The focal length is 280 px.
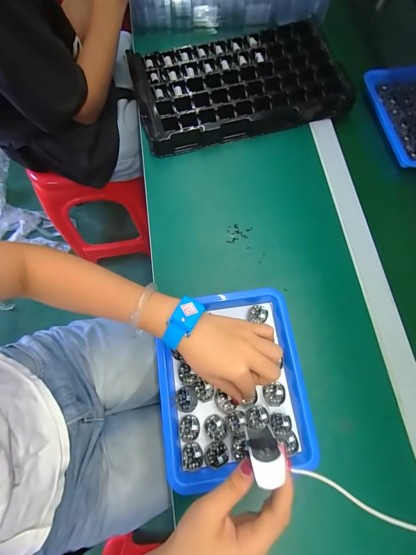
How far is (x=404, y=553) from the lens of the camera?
0.303 m

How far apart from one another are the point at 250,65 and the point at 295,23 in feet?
0.410

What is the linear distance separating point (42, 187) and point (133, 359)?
56.6cm

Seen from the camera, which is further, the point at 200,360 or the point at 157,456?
the point at 157,456

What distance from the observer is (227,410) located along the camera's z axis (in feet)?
1.123

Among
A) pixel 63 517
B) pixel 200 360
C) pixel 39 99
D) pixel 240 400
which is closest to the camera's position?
pixel 200 360

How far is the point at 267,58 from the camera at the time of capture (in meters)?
0.502

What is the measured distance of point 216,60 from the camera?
0.501 metres

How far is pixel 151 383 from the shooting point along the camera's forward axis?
490mm

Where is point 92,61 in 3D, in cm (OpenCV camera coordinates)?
(-22.3, -41.6, 53.6)

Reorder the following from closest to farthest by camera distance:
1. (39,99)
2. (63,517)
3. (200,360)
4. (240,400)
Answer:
1. (200,360)
2. (240,400)
3. (63,517)
4. (39,99)

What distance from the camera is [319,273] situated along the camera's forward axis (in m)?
0.418

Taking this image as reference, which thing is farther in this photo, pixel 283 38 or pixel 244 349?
pixel 283 38

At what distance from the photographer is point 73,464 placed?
1.298 feet

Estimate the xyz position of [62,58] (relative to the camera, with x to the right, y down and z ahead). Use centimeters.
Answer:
(-24.2, -36.4, 46.3)

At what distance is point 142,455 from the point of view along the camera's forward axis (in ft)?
1.412

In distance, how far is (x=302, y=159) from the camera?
0.470 m

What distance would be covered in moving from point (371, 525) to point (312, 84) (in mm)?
647

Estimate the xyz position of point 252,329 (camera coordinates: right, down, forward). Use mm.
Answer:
(49, 58, 312)

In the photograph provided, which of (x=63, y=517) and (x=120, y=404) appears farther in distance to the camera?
(x=120, y=404)

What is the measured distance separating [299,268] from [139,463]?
1.257 feet

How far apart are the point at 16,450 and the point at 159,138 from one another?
462mm

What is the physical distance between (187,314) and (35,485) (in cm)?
28.2
